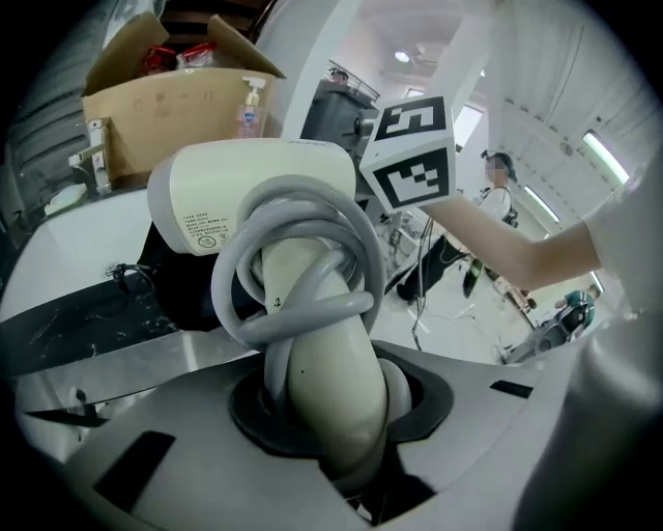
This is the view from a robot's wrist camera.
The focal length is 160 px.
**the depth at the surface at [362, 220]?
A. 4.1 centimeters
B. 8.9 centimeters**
B.

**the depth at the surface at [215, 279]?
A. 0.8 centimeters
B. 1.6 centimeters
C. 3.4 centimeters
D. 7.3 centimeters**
D.

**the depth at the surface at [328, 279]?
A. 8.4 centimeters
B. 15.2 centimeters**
A.

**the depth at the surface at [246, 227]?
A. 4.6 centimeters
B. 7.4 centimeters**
B.

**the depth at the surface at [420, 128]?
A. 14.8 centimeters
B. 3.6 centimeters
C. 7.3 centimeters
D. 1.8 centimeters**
C.

